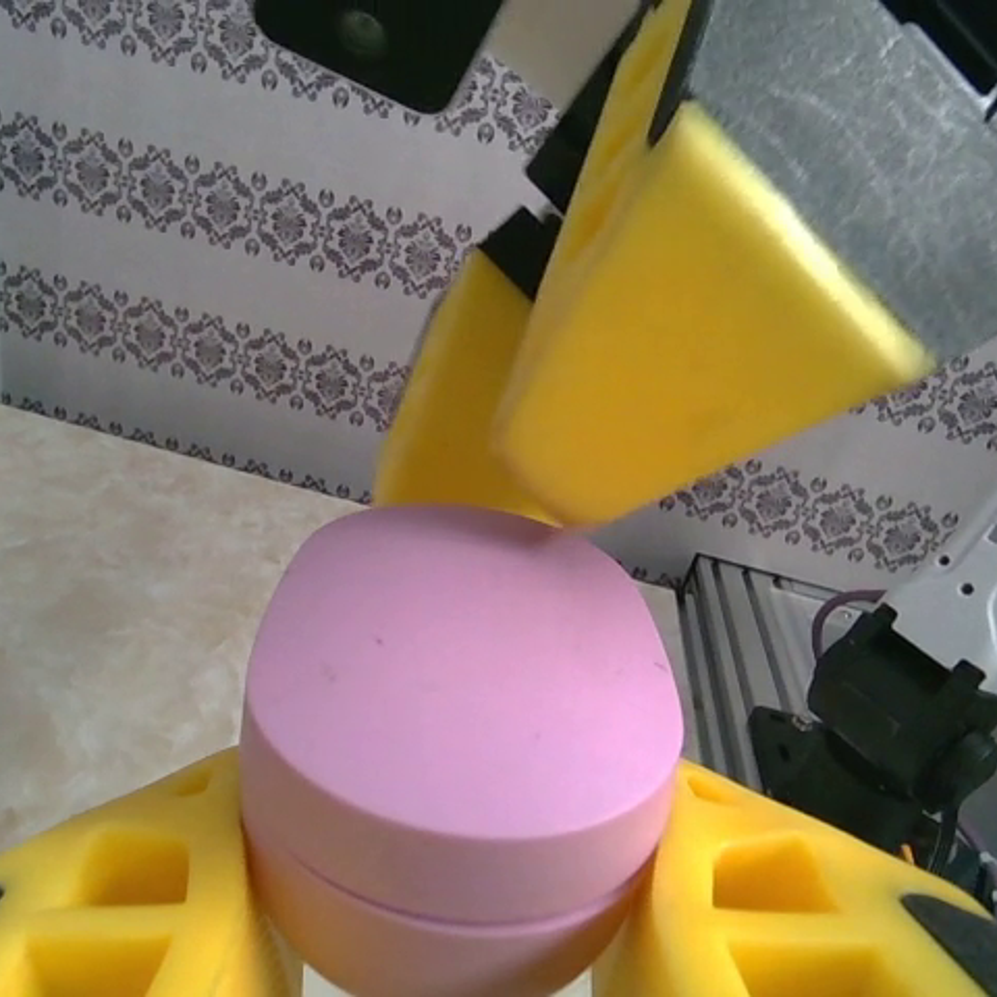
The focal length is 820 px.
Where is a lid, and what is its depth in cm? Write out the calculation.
Pixel: (462, 715)
Edges: (247, 678), (677, 750)
Size in the image = sqrt((677 - 247)^2 + (750 - 678)^2) = 436 px
Real size ≈ 3.7 cm
Depth = focal length * real size / size in the image = 820 * 3.7 / 436 = 7.0 cm
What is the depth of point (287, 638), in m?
0.074
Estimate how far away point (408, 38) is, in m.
0.146
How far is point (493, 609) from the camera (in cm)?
7.9
